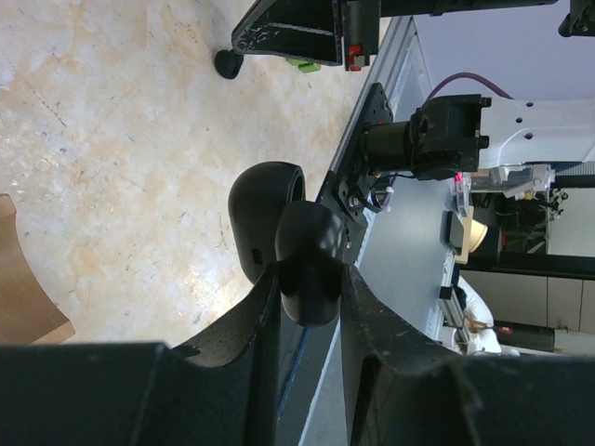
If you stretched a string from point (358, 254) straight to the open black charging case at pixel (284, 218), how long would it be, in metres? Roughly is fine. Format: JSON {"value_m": 0.41}
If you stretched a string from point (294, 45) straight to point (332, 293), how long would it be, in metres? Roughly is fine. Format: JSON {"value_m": 0.21}
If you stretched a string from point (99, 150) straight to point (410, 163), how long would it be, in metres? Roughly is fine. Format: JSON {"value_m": 0.34}
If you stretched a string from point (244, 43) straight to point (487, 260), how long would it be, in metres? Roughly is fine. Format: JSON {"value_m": 4.21}
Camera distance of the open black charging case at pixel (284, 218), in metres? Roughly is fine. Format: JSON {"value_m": 0.13}
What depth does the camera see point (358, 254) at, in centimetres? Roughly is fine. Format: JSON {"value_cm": 52}
